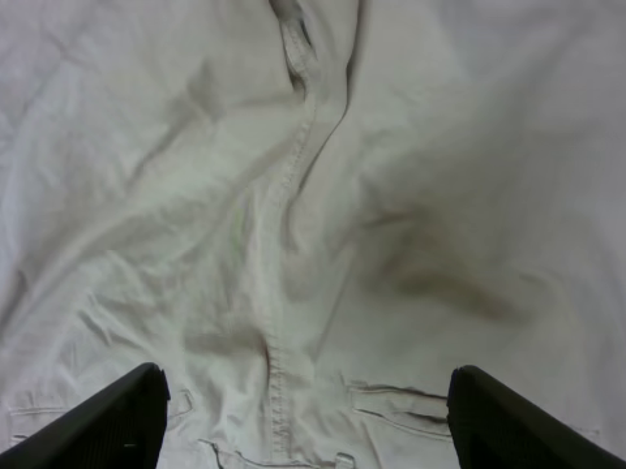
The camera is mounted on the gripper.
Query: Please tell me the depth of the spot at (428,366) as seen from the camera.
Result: ~27.3 centimetres
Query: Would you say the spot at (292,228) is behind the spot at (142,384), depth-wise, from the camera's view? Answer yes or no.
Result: yes
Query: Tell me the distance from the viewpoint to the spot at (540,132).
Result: ~23.2 centimetres
